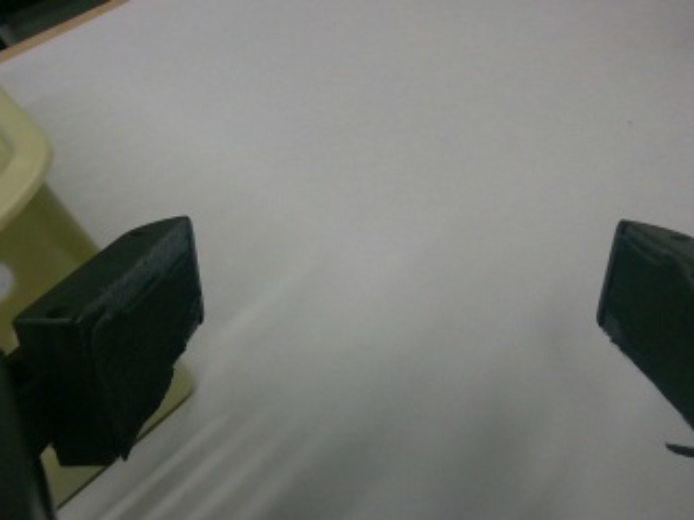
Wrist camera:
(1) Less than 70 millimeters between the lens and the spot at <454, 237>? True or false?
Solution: False.
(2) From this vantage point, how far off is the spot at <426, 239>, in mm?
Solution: 163 millimeters.
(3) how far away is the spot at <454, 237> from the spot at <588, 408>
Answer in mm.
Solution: 69 millimeters.
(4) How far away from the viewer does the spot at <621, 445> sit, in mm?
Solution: 110 millimeters.
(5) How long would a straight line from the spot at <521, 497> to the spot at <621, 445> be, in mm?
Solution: 28 millimeters.
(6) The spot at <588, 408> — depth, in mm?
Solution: 117 millimeters.
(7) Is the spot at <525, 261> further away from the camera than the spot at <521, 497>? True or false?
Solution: True.
